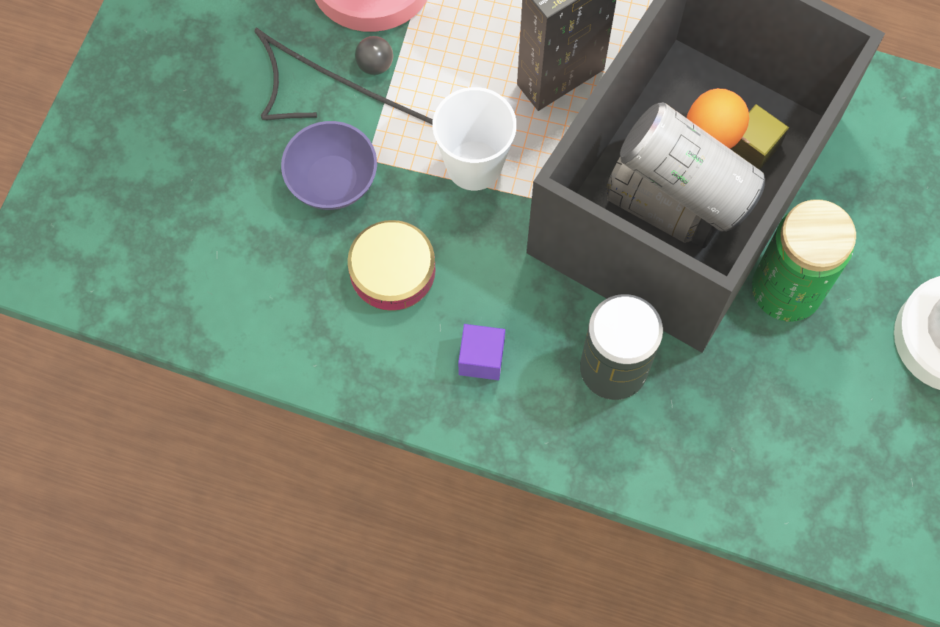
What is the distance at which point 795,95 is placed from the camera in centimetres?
150.4

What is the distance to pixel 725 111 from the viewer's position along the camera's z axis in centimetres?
139.0

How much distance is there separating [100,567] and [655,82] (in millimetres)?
1114

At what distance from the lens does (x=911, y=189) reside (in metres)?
1.486

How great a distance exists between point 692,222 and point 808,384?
194mm

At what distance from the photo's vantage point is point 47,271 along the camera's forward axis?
1456 mm

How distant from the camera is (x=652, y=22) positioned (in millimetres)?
1362

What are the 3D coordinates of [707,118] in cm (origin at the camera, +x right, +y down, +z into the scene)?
(22.6, -18.6, 139.3)

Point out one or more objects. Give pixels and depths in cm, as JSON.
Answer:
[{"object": "can", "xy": [692, 167], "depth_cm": 130.9}, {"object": "ball", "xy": [374, 55], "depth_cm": 149.6}]

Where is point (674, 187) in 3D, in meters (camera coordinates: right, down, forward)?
(0.185, -0.114, 1.322)

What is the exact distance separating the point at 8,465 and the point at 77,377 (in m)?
0.163

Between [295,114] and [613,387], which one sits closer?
[613,387]

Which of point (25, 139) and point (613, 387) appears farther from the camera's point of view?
point (25, 139)

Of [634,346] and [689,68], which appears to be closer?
[634,346]

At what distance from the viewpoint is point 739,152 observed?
1481 mm

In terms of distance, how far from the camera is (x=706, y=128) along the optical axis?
4.578 ft

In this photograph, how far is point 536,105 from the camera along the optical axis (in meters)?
1.508

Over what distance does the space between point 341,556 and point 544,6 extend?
103.0 centimetres
